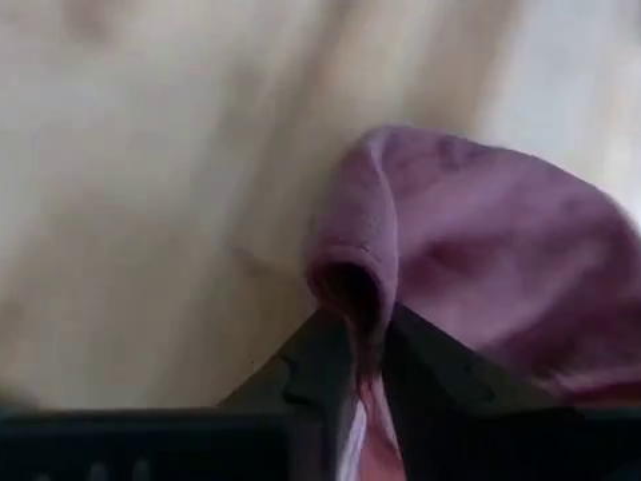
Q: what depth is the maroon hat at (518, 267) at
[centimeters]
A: 17.5 centimeters
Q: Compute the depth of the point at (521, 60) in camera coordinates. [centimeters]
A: 21.0 centimeters
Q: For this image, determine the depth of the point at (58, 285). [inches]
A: 5.2 inches
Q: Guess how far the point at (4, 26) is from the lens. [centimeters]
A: 12.7 centimeters
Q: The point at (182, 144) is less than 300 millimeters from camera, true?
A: Yes
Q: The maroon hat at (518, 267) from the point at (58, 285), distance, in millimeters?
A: 167 millimeters
